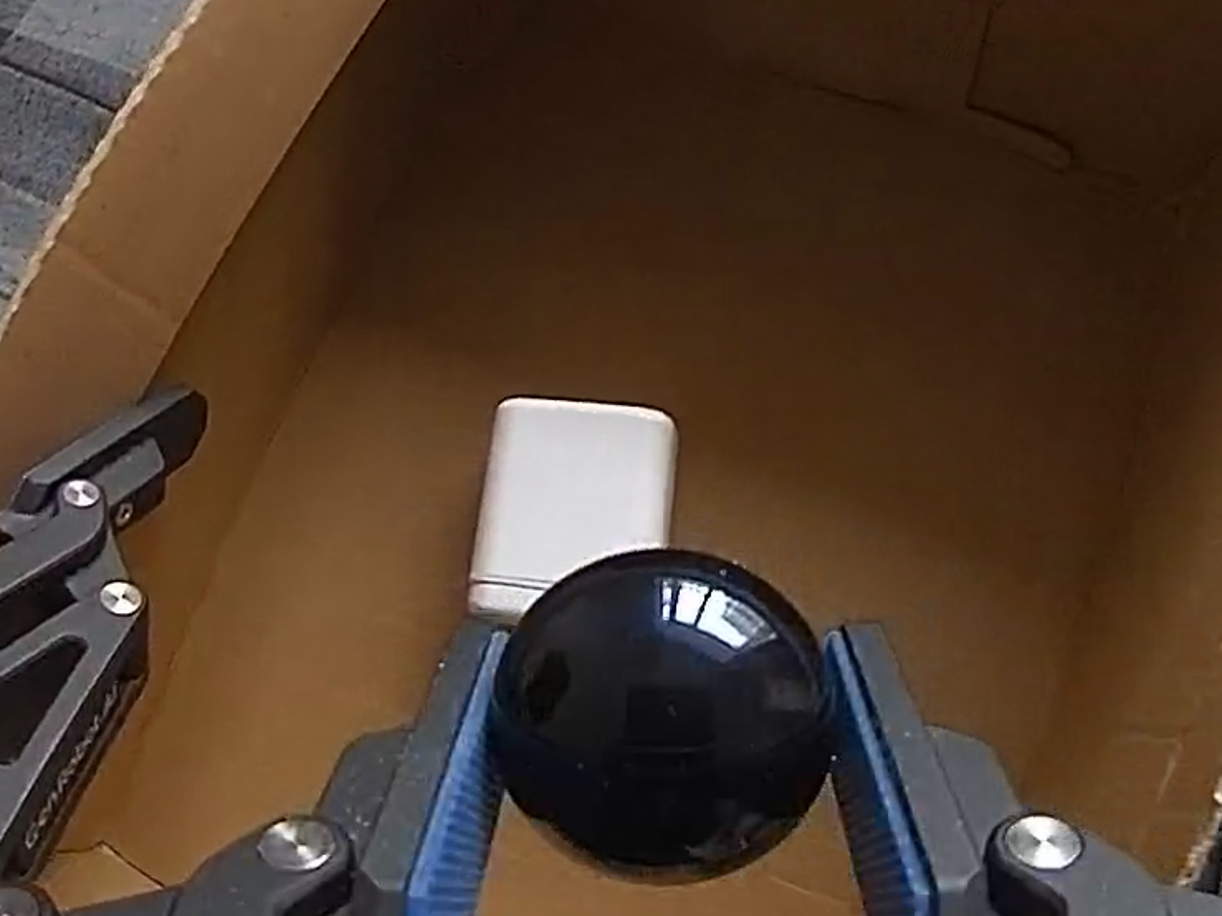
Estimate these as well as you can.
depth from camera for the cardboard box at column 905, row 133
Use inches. about 10.8 inches
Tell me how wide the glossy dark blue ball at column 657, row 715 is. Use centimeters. about 3.5 centimeters
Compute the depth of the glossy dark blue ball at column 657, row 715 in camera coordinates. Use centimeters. about 9.5 centimeters
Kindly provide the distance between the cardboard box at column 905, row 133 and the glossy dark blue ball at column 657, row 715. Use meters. about 0.217 meters
